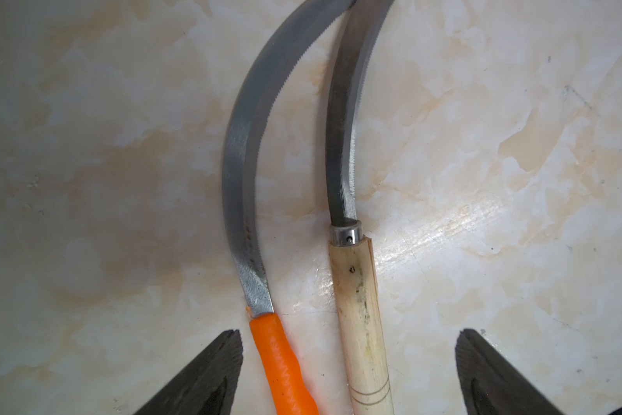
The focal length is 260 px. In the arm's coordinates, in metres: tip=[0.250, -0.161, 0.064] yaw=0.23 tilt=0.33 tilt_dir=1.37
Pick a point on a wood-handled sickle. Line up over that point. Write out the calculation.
Wood-handled sickle: at (352, 258)
Spot straight below the gripper: (335, 293)
Offset right in the picture ≈ 0.008 m
Offset up in the picture ≈ 0.018 m
Picture right, in the arm's axes = (cos(yaw), sin(yaw)) = (cos(0.23), sin(0.23)) = (0.974, 0.228)
Picture up, in the arm's axes = (-sin(yaw), cos(yaw)) = (-0.228, 0.974)
Move = offset right × picture right + offset up × picture up = 0.008 × (0.974, 0.228) + 0.018 × (-0.228, 0.974) = (0.004, 0.019) m
Goal = tip + move = (0.250, -0.161) + (0.004, 0.019) = (0.254, -0.142) m
Length of the move = √(0.004² + 0.019²) = 0.019 m
Lined up before moving (within 0.02 m)? 0.019 < 0.02, so yes
